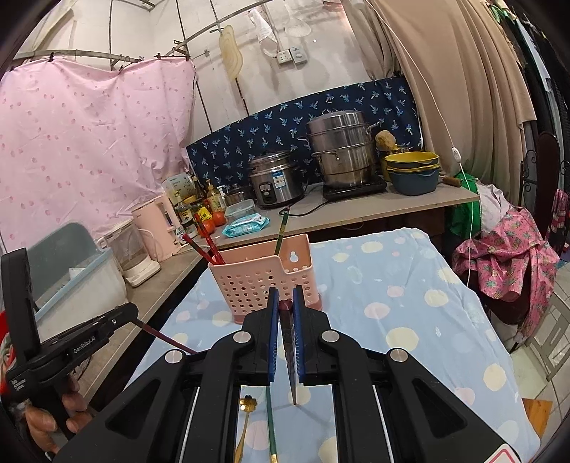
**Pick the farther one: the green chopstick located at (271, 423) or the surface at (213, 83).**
The surface at (213, 83)

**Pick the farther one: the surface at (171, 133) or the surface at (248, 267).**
The surface at (171, 133)

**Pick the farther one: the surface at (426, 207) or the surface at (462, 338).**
The surface at (426, 207)

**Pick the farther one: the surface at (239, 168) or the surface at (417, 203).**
The surface at (239, 168)

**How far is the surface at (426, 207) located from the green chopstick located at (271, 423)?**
75.1 cm

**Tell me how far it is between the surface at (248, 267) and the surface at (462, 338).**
38.3 cm

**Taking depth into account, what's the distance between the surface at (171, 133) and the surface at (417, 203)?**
132.7 cm

